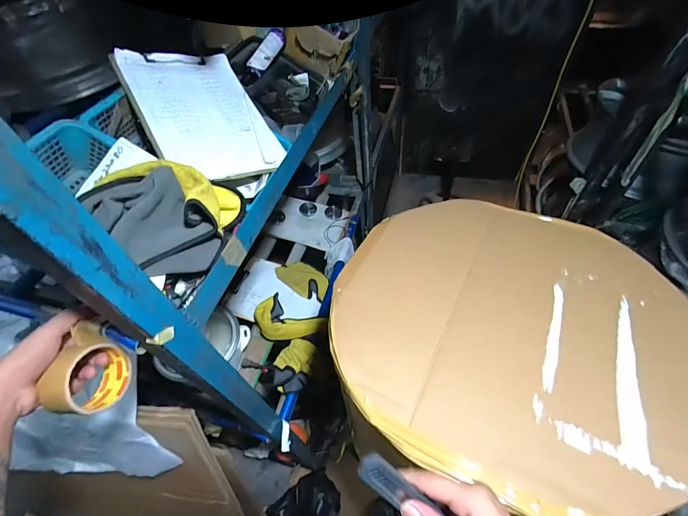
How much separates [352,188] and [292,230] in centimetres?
41.1

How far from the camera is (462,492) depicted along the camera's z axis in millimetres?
286

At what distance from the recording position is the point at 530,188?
232.6cm

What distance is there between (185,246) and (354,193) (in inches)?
45.78

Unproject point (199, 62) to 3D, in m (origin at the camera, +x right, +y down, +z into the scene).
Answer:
(-0.305, -0.413, 0.691)

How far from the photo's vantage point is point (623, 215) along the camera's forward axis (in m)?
1.215

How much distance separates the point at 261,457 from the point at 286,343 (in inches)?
24.17

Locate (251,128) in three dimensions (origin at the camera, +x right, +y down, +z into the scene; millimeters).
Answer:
(-184, -258, 653)

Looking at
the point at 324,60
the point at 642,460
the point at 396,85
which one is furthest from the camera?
the point at 396,85

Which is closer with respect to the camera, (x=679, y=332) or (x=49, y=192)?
(x=49, y=192)

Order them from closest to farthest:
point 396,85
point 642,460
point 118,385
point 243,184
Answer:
point 642,460 < point 118,385 < point 243,184 < point 396,85

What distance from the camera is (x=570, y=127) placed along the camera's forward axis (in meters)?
1.927

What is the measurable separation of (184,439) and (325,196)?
1059 millimetres

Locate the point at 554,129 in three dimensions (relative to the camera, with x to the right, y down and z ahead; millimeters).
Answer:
(1372, -841, 2138)

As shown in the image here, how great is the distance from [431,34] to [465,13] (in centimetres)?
20.5

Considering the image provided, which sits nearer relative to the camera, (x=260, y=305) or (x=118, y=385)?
(x=118, y=385)

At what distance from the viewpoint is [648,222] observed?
109.6 cm

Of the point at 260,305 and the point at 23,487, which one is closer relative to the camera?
the point at 260,305

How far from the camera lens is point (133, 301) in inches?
13.25

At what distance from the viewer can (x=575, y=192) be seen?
125.1 centimetres

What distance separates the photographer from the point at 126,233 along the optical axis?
432mm

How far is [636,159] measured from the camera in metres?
1.029

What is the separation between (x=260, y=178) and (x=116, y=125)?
26.3 centimetres
